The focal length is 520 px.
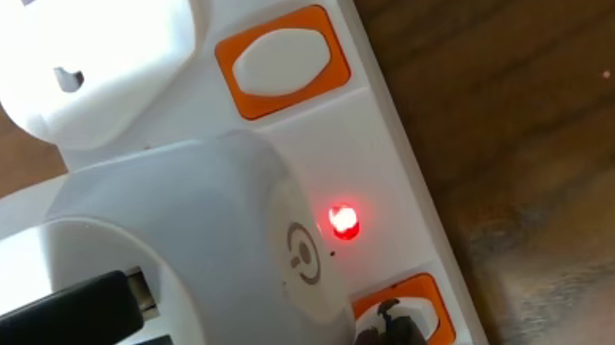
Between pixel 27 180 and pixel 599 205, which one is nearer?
pixel 599 205

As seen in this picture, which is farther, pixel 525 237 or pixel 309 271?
pixel 525 237

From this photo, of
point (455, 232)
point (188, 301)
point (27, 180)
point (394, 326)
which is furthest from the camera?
point (27, 180)

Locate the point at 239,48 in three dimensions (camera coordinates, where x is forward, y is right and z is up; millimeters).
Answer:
(95, -12, 22)

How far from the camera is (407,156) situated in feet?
0.340

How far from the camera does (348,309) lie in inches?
3.31

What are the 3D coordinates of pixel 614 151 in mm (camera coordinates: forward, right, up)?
(98, 62, 4)

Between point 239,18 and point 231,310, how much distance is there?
53mm

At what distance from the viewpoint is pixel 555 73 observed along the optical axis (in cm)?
10.0

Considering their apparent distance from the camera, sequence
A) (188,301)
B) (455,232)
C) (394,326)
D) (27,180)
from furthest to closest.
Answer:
1. (27,180)
2. (455,232)
3. (394,326)
4. (188,301)

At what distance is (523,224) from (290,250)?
0.059 meters

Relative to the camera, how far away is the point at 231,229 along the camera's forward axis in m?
0.070

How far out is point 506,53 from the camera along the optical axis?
103 millimetres

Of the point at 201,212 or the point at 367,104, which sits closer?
the point at 201,212

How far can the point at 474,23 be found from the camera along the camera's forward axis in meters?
0.104

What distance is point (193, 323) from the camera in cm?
6.8

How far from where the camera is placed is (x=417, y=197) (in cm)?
9.8

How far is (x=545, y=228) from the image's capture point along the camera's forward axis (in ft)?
0.346

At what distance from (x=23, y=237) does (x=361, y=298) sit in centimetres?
5.7

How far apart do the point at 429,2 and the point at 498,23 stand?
0.048ft

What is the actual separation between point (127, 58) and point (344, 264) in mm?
55

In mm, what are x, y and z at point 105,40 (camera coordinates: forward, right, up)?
(99, -37, 24)
